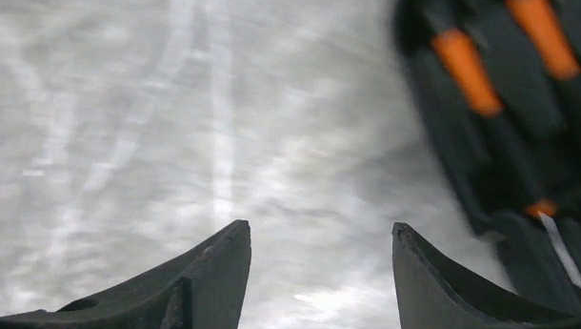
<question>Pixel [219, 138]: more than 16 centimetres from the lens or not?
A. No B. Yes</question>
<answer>B</answer>
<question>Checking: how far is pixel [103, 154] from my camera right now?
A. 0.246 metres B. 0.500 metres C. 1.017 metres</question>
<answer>A</answer>
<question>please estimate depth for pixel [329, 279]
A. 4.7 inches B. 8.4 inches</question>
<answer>B</answer>
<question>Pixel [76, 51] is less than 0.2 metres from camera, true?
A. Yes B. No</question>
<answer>B</answer>
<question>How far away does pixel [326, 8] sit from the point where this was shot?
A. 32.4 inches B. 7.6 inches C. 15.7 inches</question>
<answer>B</answer>
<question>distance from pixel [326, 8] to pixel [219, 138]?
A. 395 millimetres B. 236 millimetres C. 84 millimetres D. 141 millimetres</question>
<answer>C</answer>
